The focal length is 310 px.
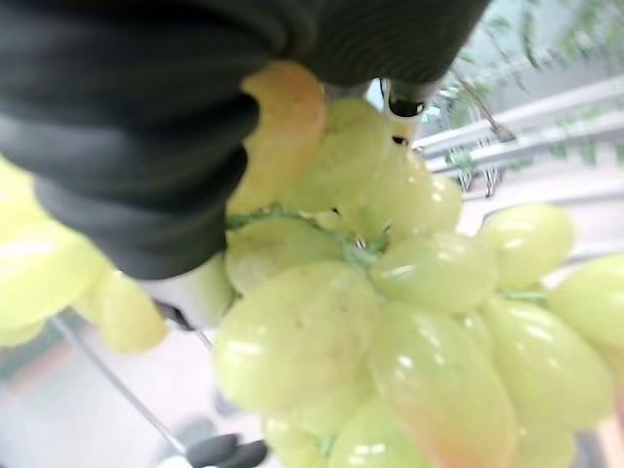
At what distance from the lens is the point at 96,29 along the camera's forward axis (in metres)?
0.04

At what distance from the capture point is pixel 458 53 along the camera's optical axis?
0.08 m

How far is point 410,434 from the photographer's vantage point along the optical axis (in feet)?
0.24

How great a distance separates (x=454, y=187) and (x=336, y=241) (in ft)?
0.21

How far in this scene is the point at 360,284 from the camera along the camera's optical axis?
0.08 meters

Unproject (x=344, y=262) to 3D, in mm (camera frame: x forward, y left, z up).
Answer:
(83, -13, -4)

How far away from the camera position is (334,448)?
8.7 cm

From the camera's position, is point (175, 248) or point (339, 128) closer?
point (175, 248)

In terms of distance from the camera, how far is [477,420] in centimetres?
7.0

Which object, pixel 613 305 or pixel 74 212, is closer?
pixel 74 212

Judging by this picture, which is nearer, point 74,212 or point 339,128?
point 74,212

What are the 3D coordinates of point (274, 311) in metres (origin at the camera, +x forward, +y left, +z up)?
(0.070, 0.005, -0.014)

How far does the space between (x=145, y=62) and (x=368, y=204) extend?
7.8 centimetres

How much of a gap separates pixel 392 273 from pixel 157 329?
80 millimetres

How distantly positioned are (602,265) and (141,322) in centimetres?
14.0

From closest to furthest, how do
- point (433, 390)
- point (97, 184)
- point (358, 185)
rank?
point (97, 184), point (433, 390), point (358, 185)

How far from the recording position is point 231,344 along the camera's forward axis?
0.231ft

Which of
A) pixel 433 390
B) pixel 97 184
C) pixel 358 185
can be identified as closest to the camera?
pixel 97 184

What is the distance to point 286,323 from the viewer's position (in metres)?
0.07

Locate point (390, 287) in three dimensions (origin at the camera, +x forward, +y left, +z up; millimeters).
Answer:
(81, -25, -10)

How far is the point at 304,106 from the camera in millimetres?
72

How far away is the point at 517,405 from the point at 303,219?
0.08 m

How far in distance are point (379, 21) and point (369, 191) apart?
0.158 feet
